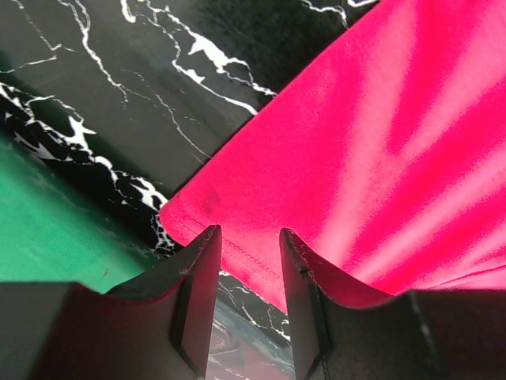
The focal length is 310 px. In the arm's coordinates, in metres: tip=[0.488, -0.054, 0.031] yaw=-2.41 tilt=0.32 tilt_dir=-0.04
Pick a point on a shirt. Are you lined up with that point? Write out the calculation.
Shirt: pixel (379, 142)
Where the gripper would land: (255, 217)
Gap right in the picture ≈ 0.049 m
Gap up in the picture ≈ 0.049 m
Picture right, in the arm's axes = (cos(yaw), sin(yaw)) = (cos(-2.41), sin(-2.41)) = (-0.744, -0.668)
Picture up, in the arm's axes = (-sin(yaw), cos(yaw)) = (0.668, -0.744)
Move = gap right * picture right + gap up * picture up = 0.049 * (-0.744, -0.668) + 0.049 * (0.668, -0.744) = (-0.004, -0.069) m
Target = tip + move = (0.488, -0.054) + (-0.004, -0.069) = (0.484, -0.123) m
Length of the move = sqrt((-0.004)^2 + (-0.069)^2) = 0.069 m
Lined up (within 0.02 m)? 0.069 >= 0.02, so no
